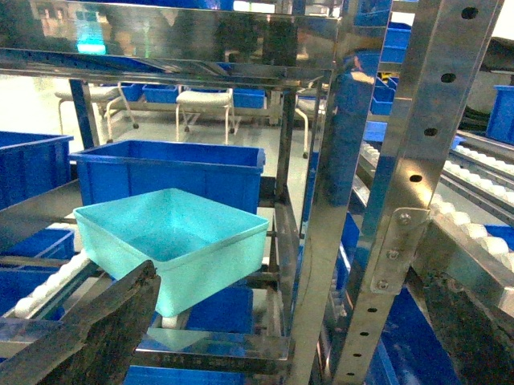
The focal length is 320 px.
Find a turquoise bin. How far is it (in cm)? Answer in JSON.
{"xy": [193, 230], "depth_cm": 78.5}
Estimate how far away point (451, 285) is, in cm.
8.9
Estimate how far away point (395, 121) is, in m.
0.31
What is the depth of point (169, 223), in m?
0.83
